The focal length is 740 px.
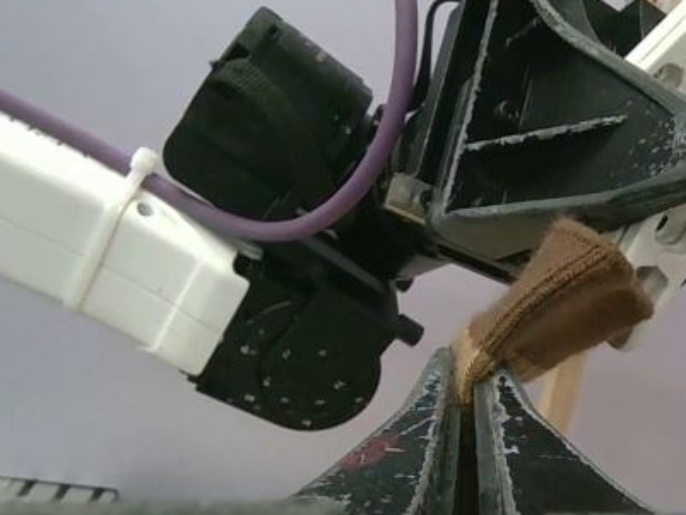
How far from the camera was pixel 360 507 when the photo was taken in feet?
0.24

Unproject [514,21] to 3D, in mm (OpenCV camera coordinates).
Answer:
(49, -67, 205)

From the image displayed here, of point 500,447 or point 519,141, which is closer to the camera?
point 500,447

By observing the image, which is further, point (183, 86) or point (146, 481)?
point (146, 481)

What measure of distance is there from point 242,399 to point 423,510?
0.760 ft

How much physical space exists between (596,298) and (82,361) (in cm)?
63.0

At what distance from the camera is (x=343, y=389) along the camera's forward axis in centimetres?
29.8

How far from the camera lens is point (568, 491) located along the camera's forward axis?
7.7 centimetres

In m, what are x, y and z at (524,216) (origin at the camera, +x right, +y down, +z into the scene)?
(0.043, -0.010, 0.171)

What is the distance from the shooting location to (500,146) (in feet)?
0.61

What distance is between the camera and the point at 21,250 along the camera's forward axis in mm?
289

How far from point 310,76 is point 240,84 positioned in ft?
0.09

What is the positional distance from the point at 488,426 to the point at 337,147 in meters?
0.18

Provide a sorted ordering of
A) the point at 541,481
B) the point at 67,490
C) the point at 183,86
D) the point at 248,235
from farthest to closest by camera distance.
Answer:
the point at 67,490 > the point at 183,86 > the point at 248,235 > the point at 541,481

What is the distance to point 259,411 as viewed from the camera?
30.0cm

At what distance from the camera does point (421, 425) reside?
3.98 inches

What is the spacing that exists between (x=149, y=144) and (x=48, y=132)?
1.062 ft

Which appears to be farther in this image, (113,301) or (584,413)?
(584,413)

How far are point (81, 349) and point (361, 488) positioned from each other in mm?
647

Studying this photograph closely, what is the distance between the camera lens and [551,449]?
0.09 m

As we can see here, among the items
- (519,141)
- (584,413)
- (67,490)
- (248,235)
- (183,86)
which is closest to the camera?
(519,141)

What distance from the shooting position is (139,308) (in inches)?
11.46

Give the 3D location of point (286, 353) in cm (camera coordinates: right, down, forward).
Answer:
(-2.0, 3.6, 28.8)
